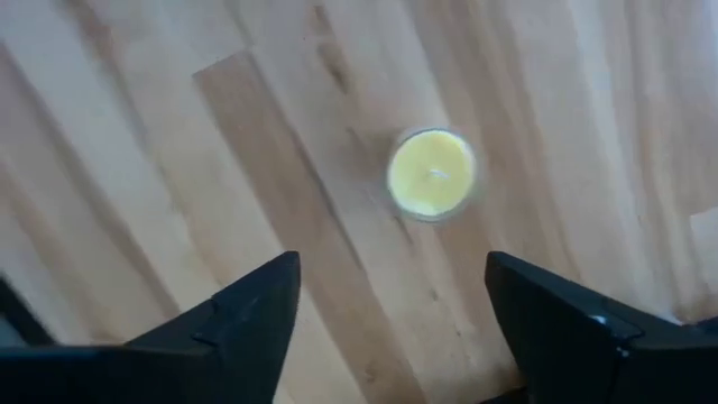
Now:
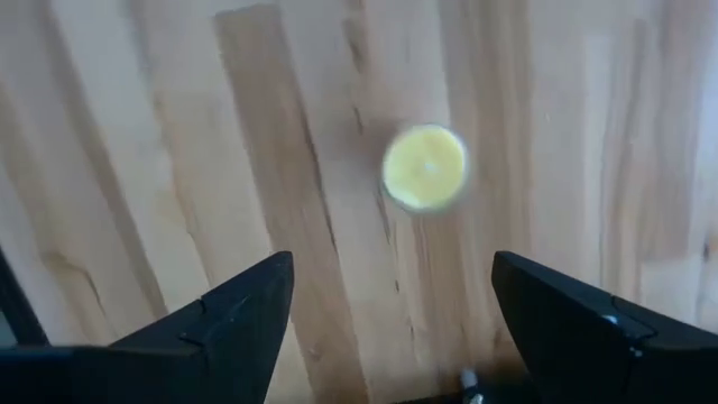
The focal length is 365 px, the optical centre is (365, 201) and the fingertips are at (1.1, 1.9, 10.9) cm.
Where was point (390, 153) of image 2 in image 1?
[392, 166]
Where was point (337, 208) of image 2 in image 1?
[355, 231]
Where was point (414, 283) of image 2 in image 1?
[451, 287]
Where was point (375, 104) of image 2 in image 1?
[368, 121]
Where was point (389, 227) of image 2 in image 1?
[412, 238]
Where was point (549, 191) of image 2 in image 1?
[567, 166]
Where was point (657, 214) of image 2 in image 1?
[692, 159]
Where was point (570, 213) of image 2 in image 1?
[595, 182]
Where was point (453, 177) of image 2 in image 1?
[462, 178]
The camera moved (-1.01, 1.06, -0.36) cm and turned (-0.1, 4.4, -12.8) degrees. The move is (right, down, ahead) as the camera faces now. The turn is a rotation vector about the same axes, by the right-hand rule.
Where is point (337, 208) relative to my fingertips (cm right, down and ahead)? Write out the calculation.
Match in image 1: (355, 231)
Lens distortion: small
With the camera's turn undone = (355, 231) rotated by (0.1, -4.4, 12.8) degrees = (321, 224)
Shift in x = 321 - 337 = -16 px
Pixels from centre = 321 - 365 = -44 px
Depth = (focal length * move right - pixels from centre * move ahead) / shift = (365 * (-1.01) - (-44) * (-0.36)) / (-16) = (-368.65 - 15.84) / (-16) = -384.49 / (-16) = 24.0 cm
Right of the camera = (x - centre x) * depth / focal length = (337 - 365) * 24.0 / 365 = -1.8 cm
Down from the camera = (y - centre y) * depth / focal length = (208 - 201) * 24.0 / 365 = 0.5 cm
Offset = (right, down, depth) - fingertips = (-1.8, 0.5, 24.0) - (1.1, 1.9, 10.9) = (-2.9, -1.4, 13.1) cm
Would the fingertips close on that exact spot? no
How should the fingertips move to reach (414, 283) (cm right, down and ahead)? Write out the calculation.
Match in image 1: (451, 287)
Lens distortion: small
With the camera's turn undone = (451, 287) rotated by (0.1, -4.4, 12.8) degrees = (401, 299)
Shift in y = 299 - 283 = 16 px
Pixels from centre = 299 - 201 = 98 px
Depth = (focal length * move down - pixels from centre * move ahead) / shift = (365 * 1.06 - 98 * (-0.36)) / 16 = (386.9 - (-35.28)) / 16 = 422.18 / 16 = 26.4 cm
Right of the camera = (x - centre x) * depth / focal length = (414 - 365) * 26.4 / 365 = 3.5 cm
Down from the camera = (y - centre y) * depth / focal length = (283 - 201) * 26.4 / 365 = 5.9 cm
Offset = (right, down, depth) - fingertips = (3.5, 5.9, 26.4) - (1.1, 1.9, 10.9) = (2.4, 4.0, 15.5) cm
Would the fingertips close on that exact spot? no
